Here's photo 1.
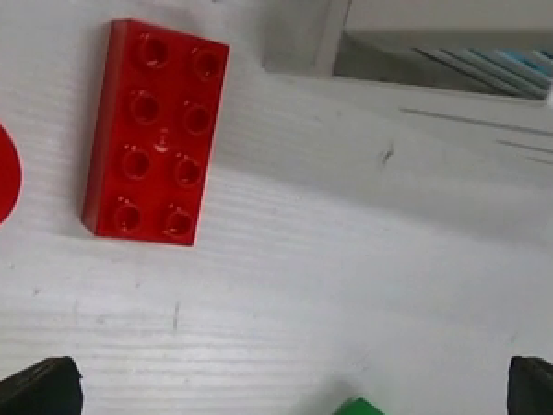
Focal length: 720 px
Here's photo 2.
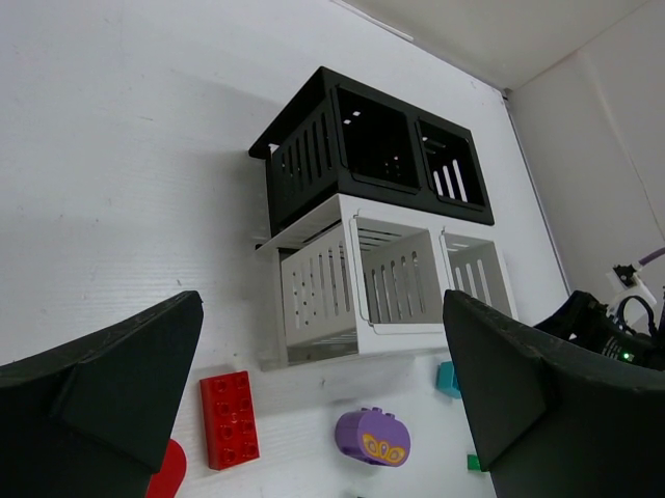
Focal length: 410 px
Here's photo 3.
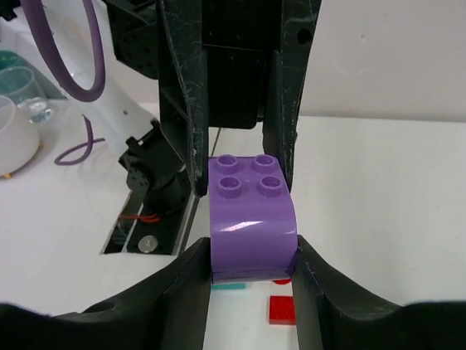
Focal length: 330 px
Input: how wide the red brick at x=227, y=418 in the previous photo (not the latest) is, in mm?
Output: approximately 36 millimeters
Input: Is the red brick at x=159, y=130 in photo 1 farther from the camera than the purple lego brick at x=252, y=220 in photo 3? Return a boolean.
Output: true
